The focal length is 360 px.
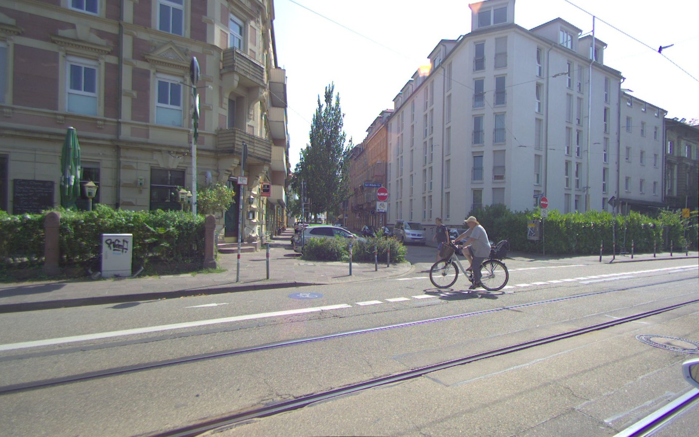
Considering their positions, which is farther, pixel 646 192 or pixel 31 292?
pixel 646 192

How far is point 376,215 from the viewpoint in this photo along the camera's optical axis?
55752mm

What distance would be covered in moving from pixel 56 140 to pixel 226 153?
5.83m

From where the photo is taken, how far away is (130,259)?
915 centimetres

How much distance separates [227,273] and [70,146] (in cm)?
682

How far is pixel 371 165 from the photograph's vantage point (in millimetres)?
59658

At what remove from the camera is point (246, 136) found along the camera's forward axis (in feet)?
53.0

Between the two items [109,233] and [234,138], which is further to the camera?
[234,138]

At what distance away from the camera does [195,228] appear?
32.9ft

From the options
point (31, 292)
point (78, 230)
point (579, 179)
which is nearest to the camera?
point (31, 292)

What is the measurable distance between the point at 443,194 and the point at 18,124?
27.3 metres

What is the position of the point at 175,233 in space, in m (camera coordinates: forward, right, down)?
(9.57, -4.72, 0.32)

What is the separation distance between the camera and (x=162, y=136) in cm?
1465

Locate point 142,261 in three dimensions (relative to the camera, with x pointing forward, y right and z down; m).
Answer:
(9.11, -5.33, 0.98)

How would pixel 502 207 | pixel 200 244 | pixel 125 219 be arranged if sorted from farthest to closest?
pixel 502 207 > pixel 200 244 > pixel 125 219

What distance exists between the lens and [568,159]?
3047cm

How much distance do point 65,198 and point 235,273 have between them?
6.39 metres

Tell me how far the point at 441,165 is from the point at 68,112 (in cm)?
2597

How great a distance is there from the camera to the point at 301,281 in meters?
8.88

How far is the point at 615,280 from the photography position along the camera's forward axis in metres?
10.1

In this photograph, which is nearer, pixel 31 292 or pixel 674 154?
pixel 31 292

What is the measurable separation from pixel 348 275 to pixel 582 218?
54.8 feet

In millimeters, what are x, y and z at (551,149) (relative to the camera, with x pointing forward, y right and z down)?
(29066, 16129, -5574)
